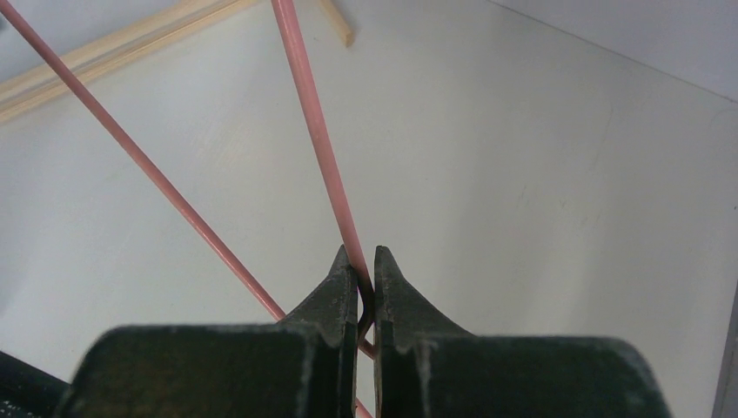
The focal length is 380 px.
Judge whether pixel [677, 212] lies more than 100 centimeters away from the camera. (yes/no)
no
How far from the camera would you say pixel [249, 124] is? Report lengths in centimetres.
50 centimeters
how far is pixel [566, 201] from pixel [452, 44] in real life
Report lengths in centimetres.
28 centimeters
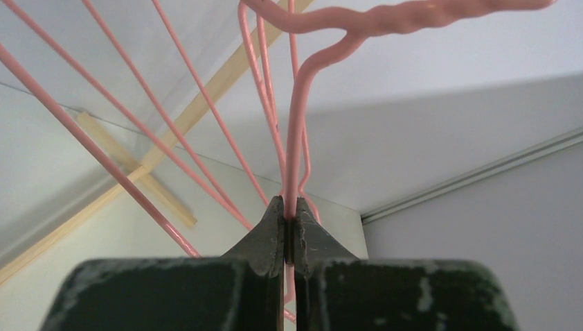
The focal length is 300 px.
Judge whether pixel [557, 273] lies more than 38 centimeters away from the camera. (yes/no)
yes
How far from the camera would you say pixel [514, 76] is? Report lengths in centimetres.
52 centimeters
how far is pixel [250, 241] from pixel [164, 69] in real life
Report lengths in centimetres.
44 centimeters
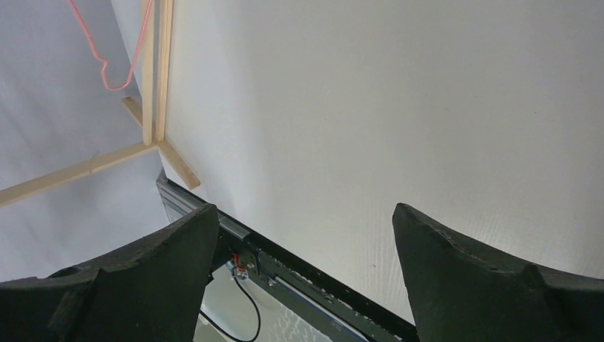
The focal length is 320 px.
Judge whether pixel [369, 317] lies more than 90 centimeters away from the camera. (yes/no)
no
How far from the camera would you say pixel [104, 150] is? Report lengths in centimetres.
76 centimeters
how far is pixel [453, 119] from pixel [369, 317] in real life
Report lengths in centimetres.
33 centimeters
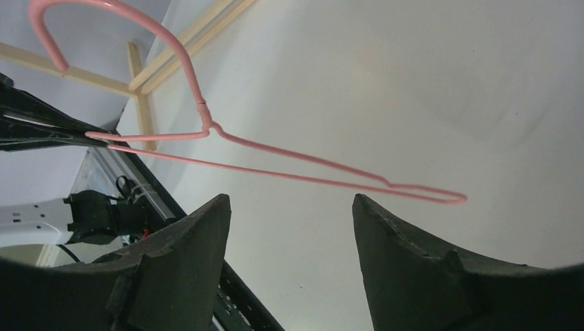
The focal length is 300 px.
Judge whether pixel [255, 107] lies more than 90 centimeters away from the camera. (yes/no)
no
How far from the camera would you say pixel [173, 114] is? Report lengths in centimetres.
60 centimeters
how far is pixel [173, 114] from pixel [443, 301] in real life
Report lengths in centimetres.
62 centimeters
